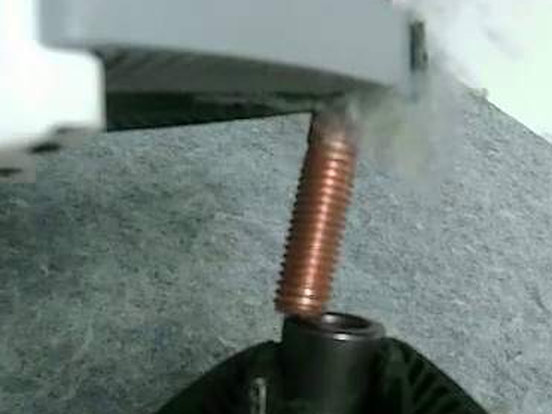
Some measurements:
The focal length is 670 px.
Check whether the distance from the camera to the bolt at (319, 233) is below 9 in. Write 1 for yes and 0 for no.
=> 1
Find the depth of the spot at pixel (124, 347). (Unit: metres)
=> It's roughly 0.241 m from the lens.
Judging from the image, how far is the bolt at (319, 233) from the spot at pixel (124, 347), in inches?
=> roughly 6.0 in
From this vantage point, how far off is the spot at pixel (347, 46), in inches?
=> 3.6 in or so.
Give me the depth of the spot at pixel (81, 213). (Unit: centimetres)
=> Somewhere near 28.6 cm.
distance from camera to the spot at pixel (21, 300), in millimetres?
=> 247 mm from the camera.
